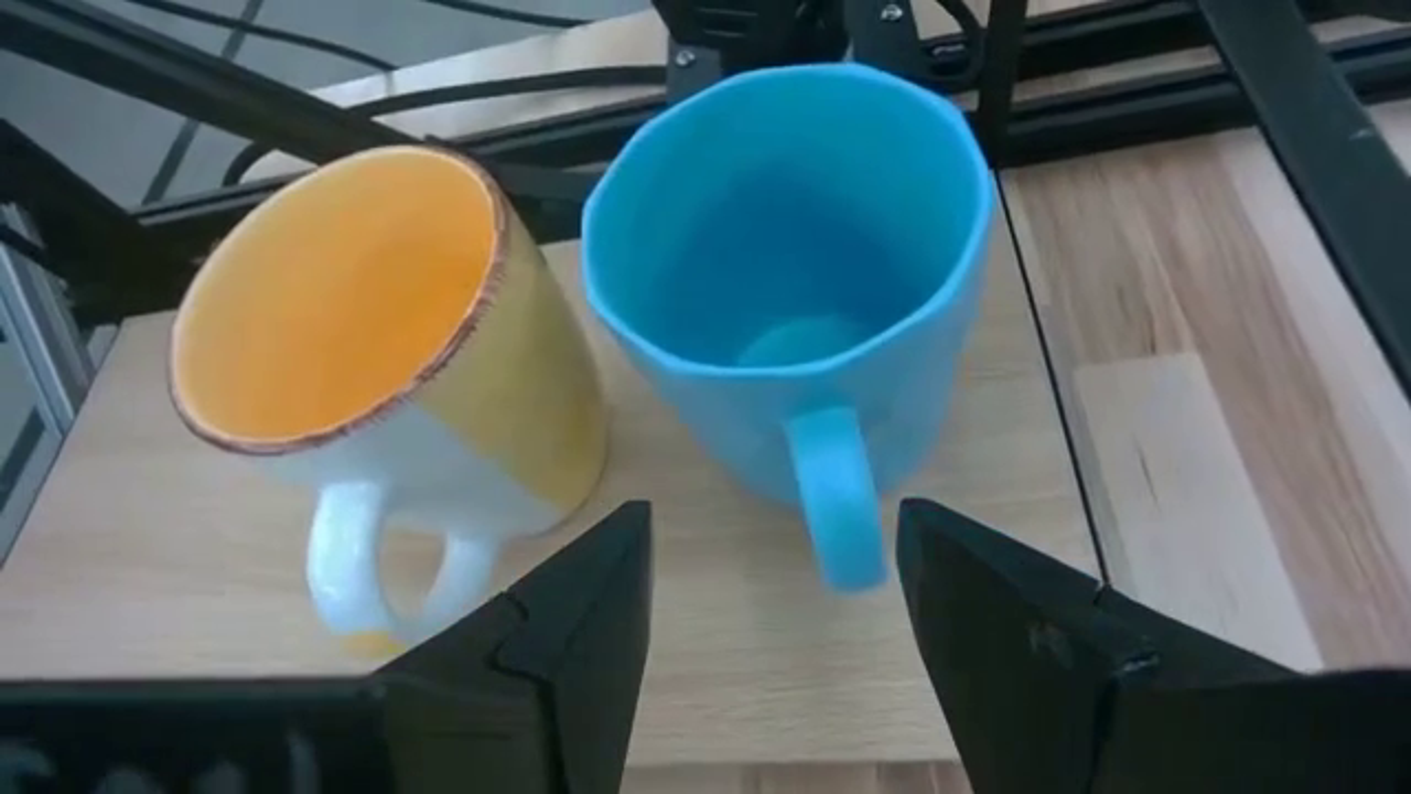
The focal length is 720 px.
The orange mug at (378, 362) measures 76mm across.
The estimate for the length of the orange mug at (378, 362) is 116mm.
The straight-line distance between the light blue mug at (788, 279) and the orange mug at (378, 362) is 129mm.
